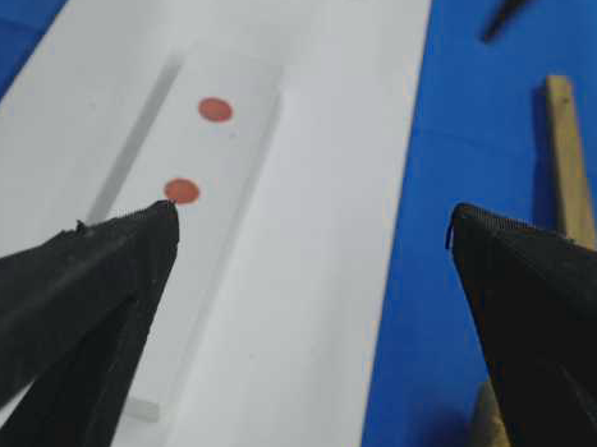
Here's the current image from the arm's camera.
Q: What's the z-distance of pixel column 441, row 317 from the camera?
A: approx. 41 centimeters
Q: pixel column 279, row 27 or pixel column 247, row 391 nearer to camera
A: pixel column 247, row 391
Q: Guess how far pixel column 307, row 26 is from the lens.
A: approx. 52 centimeters
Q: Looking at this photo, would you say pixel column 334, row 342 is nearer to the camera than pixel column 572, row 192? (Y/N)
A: Y
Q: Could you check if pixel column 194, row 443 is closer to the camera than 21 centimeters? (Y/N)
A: N
